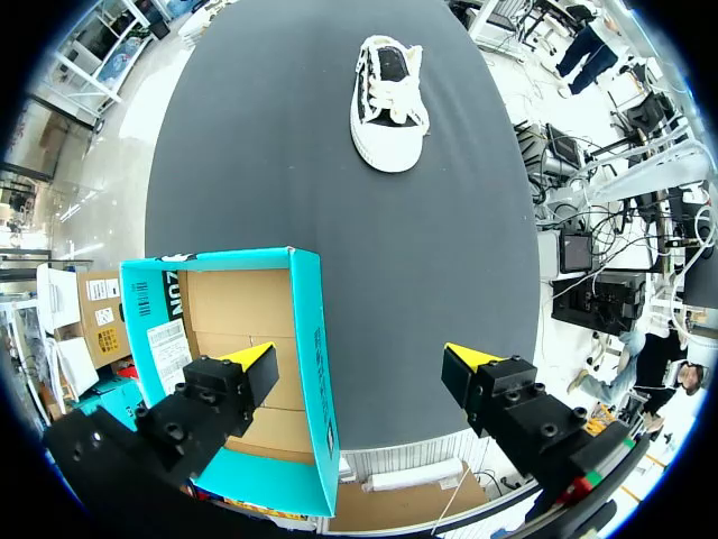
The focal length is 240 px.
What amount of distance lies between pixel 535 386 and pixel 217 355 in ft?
1.289

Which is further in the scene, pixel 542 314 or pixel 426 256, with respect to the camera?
pixel 542 314

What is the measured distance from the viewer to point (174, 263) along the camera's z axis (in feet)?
0.594

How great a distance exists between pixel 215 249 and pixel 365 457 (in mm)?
1408

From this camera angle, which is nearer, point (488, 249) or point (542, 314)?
point (488, 249)

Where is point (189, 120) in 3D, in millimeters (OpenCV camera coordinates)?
(-332, -277, 303)

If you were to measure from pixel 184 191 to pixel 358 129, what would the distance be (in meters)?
0.302

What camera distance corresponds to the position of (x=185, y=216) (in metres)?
0.307

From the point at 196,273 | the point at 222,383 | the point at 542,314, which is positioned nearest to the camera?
the point at 222,383

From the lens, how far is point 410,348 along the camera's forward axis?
320 millimetres

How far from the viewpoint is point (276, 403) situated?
31.0 cm

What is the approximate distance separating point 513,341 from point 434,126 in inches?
14.75

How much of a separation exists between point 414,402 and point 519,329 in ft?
0.699

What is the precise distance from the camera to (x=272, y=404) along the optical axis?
310 millimetres

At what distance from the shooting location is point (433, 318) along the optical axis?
32.0cm

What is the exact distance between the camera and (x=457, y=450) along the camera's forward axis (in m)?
1.081

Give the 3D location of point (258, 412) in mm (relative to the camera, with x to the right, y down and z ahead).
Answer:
(-171, 246, 311)

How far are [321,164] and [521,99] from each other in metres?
1.815

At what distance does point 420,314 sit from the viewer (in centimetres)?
31.9

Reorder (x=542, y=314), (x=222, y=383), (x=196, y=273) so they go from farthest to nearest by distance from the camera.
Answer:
(x=542, y=314)
(x=196, y=273)
(x=222, y=383)

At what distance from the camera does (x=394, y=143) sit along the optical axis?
277 millimetres

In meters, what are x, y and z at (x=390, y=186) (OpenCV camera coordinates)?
(0.041, -0.107, 0.315)

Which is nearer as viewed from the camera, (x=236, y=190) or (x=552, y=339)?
(x=236, y=190)
